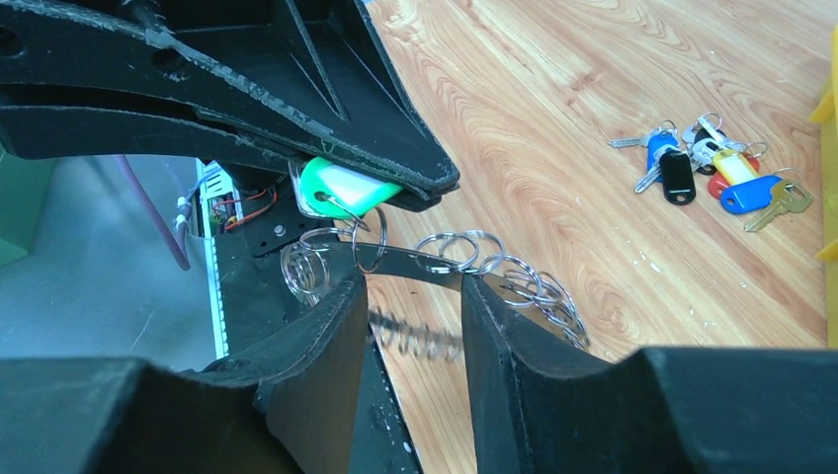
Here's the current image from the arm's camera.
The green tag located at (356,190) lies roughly 0.041m from the fingertips.
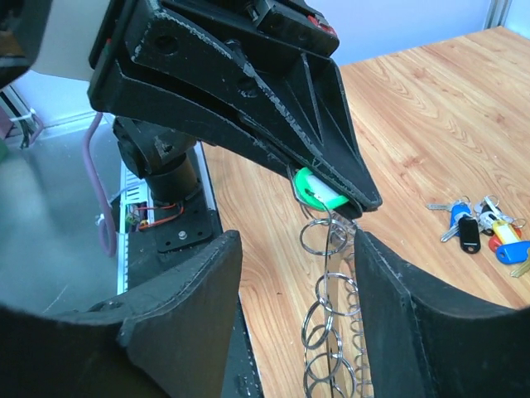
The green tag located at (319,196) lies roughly 0.023m from the fingertips.
